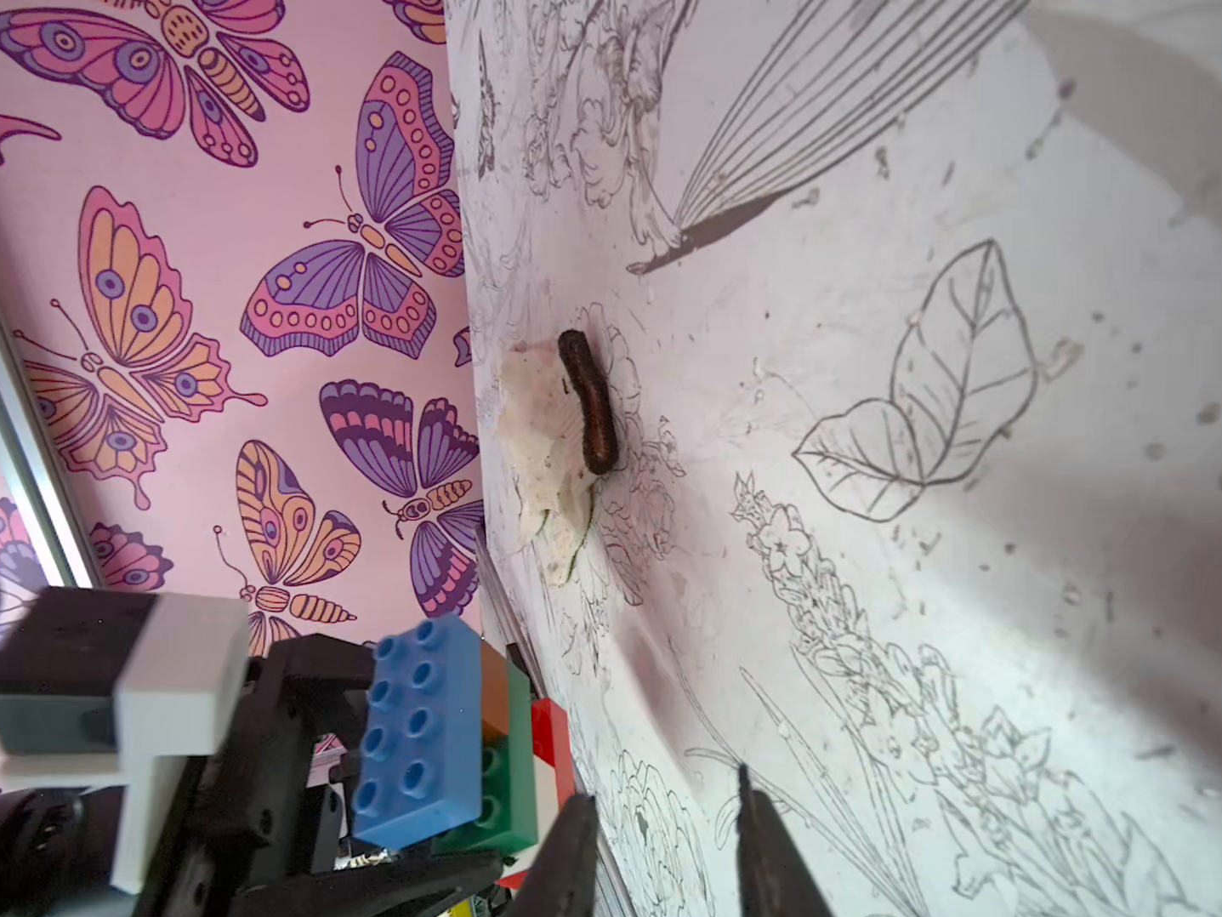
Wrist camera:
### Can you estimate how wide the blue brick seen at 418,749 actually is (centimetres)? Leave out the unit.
4

